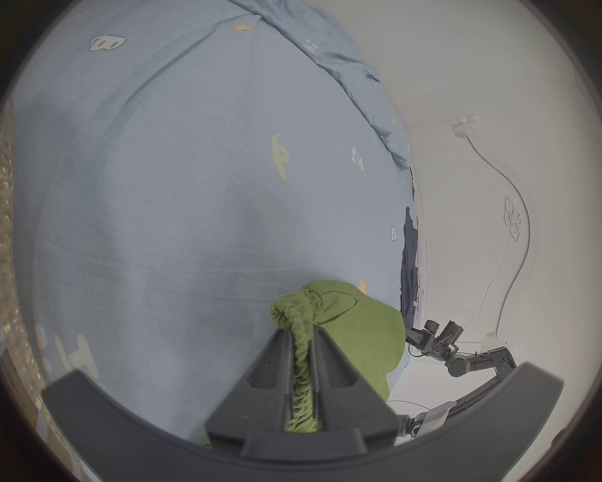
<question>Give me the depth of the spot at (333,157).
Options: 0.224 metres | 0.431 metres | 0.117 metres | 0.061 metres</question>
<answer>0.224 metres</answer>
<question>Which is closer: the spot at (220,149), the spot at (287,245)?
Options: the spot at (287,245) | the spot at (220,149)</question>
<answer>the spot at (220,149)</answer>
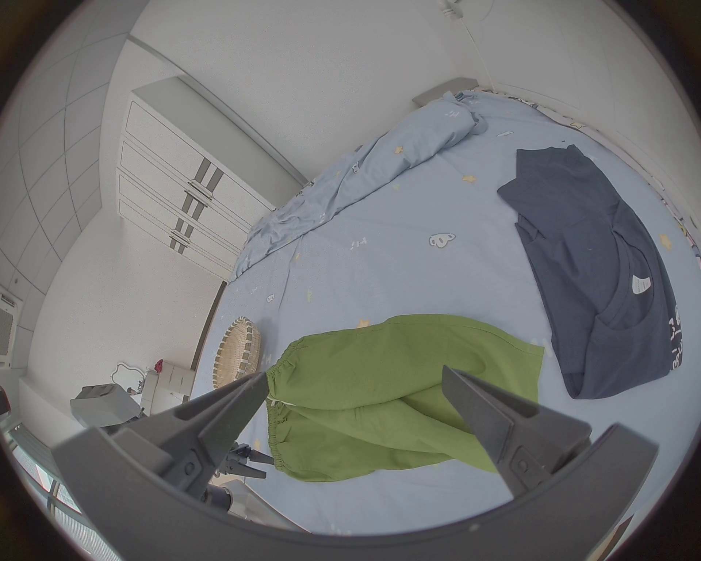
<question>Give me the depth of the spot at (259,121).
Options: 1.165 metres | 0.431 metres | 0.262 metres | 0.708 metres</question>
<answer>1.165 metres</answer>
<question>Which is closer: the spot at (273,349), the spot at (187,298)?
Options: the spot at (273,349) | the spot at (187,298)</question>
<answer>the spot at (273,349)</answer>
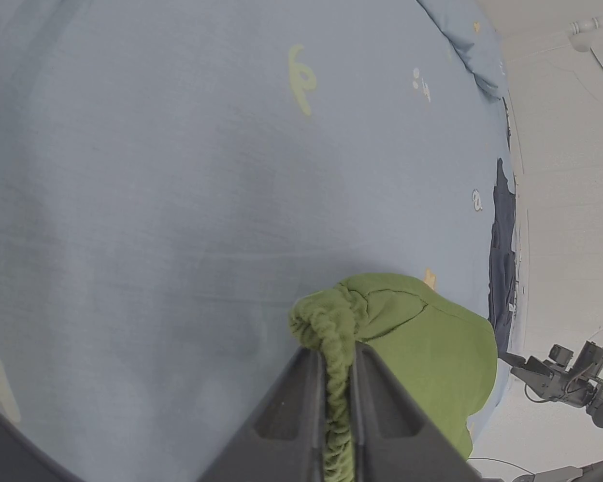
<question>Give me the depth of the spot at (205,407).
Options: 0.110 metres | 0.063 metres</question>
<answer>0.110 metres</answer>
<question>Which is closer: the spot at (205,301), the spot at (493,35)?
Options: the spot at (205,301) | the spot at (493,35)</question>
<answer>the spot at (205,301)</answer>
